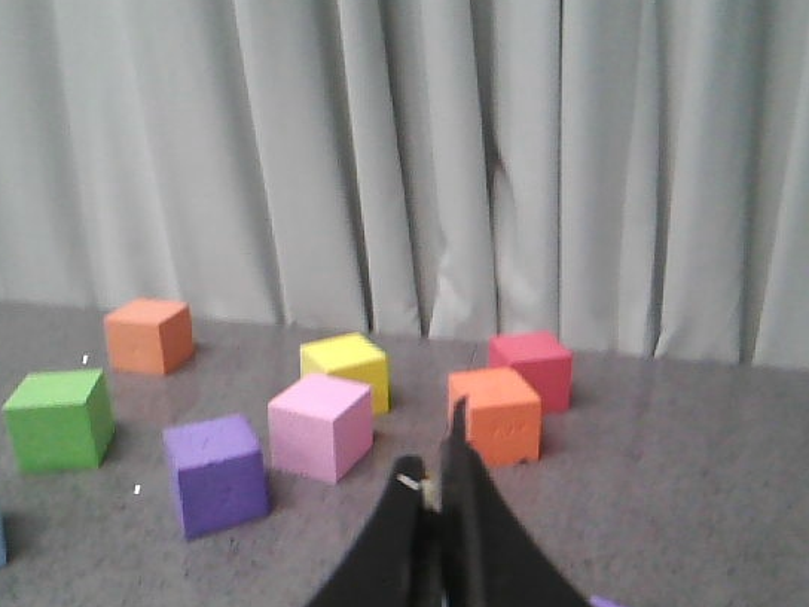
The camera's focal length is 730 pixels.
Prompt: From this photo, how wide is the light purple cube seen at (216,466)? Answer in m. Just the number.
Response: 0.061

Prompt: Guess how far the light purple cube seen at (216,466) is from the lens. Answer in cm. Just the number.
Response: 50.6

